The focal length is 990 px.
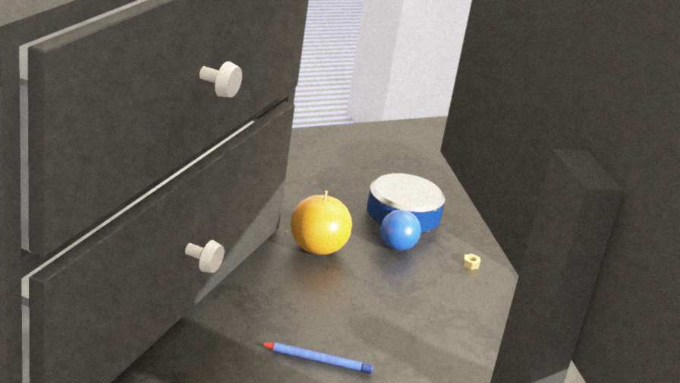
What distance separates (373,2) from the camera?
275.8 cm

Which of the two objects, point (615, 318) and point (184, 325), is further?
point (184, 325)

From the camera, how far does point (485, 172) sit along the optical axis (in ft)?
2.733

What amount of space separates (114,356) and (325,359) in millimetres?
189

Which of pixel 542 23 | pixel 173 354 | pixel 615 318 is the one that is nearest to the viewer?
pixel 615 318

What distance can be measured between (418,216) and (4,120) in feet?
1.904

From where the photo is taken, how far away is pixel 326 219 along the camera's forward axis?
39.31 inches

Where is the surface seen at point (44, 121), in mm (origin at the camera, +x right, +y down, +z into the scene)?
(-177, -42, 596)

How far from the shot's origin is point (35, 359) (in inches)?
26.86

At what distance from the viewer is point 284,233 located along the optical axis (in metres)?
1.059

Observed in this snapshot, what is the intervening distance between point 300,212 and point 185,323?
0.179m

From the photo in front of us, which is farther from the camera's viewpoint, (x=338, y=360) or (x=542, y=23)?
(x=338, y=360)

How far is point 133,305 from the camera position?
0.779 meters

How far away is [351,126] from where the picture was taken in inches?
52.40

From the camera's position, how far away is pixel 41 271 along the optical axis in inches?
25.97

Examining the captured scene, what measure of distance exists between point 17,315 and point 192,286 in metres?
0.234

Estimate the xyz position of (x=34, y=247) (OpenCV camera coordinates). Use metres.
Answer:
(-0.197, 0.036, 0.641)

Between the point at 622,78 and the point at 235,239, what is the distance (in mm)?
433

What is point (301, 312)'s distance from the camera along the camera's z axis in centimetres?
93.6

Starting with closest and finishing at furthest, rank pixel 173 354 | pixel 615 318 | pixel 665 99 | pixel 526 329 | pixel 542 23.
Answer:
pixel 665 99 < pixel 615 318 < pixel 526 329 < pixel 542 23 < pixel 173 354

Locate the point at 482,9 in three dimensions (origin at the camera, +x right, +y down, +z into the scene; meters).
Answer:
(0.122, -0.156, 0.850)

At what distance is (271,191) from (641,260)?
1.518 feet

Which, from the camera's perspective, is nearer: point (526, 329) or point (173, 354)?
point (526, 329)
